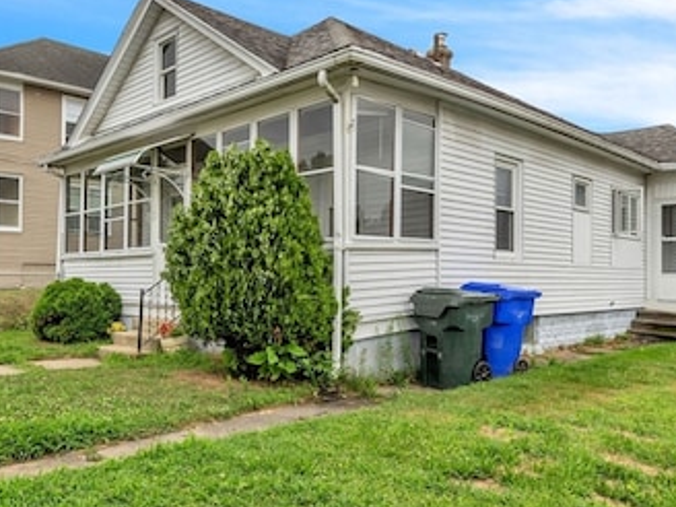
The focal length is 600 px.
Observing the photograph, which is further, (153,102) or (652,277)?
(652,277)

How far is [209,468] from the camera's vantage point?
3.80 meters

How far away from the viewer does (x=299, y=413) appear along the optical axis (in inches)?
227

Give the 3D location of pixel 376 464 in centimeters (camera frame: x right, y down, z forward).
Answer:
(24, 144, 406)

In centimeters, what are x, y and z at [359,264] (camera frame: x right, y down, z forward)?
(23, 15, 741)

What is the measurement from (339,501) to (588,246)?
9.78 meters

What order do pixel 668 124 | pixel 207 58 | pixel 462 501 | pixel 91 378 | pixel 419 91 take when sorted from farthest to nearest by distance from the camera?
pixel 668 124 > pixel 207 58 > pixel 419 91 > pixel 91 378 > pixel 462 501

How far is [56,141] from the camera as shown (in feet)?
62.8

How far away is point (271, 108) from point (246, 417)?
447 centimetres

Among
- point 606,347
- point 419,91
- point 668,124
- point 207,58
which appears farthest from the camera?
point 668,124

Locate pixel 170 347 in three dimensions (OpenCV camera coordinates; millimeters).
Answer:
(-2509, 1389, 8596)

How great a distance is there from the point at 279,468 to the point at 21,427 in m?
2.09

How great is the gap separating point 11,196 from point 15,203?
0.23 meters

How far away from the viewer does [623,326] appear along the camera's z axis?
43.0ft

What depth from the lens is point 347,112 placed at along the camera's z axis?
285 inches

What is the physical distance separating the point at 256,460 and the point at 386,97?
5.20 m

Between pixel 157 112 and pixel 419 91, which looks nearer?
pixel 419 91

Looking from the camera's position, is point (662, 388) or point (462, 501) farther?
point (662, 388)

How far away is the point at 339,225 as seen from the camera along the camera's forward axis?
7224 mm

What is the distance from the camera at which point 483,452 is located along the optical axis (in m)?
4.40

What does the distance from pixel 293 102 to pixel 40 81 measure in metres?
14.3

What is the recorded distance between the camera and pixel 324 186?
312 inches

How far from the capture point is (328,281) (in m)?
6.97
